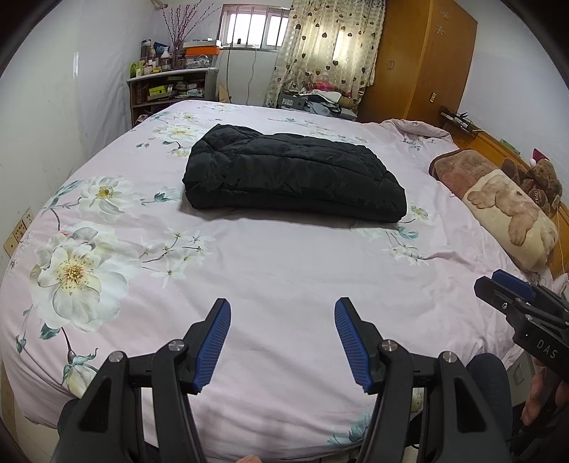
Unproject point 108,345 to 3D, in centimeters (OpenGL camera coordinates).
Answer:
(-20.5, -12.0, -17.8)

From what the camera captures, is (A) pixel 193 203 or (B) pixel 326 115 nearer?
(A) pixel 193 203

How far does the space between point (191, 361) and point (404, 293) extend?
372 millimetres

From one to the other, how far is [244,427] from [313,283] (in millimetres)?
223

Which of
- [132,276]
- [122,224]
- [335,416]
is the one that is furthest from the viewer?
[122,224]

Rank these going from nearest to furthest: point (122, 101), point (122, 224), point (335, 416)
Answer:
point (335, 416), point (122, 224), point (122, 101)

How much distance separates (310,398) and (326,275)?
18.8 cm

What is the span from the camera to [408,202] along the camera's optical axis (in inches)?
22.72

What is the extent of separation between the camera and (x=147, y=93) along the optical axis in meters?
1.238

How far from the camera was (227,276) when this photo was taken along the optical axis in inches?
11.95

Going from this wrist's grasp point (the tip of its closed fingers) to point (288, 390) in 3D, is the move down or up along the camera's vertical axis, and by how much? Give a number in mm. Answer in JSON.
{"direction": "down", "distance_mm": 131}

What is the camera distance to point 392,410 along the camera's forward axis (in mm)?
45

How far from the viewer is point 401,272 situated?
375mm

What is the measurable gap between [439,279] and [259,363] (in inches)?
15.70

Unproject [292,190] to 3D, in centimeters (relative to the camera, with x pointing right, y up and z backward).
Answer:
(2.0, 9.8, -38.2)

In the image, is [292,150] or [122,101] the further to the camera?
[122,101]

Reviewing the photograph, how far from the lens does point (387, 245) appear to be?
422 millimetres

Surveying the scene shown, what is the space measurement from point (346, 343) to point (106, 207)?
43.7 centimetres

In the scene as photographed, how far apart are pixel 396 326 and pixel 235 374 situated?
0.241m

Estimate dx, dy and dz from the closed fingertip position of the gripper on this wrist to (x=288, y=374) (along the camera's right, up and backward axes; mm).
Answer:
(10, -115, -92)

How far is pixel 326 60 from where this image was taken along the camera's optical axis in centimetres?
147.1

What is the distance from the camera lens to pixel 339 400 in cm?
20.6

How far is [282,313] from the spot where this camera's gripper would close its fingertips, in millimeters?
157

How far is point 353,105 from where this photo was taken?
67.80 inches

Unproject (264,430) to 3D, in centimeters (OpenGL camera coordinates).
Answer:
(-1.8, -19.9, -17.2)

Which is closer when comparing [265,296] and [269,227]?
[265,296]

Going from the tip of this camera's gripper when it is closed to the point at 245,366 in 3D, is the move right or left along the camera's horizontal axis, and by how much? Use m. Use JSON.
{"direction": "left", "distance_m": 0.040}
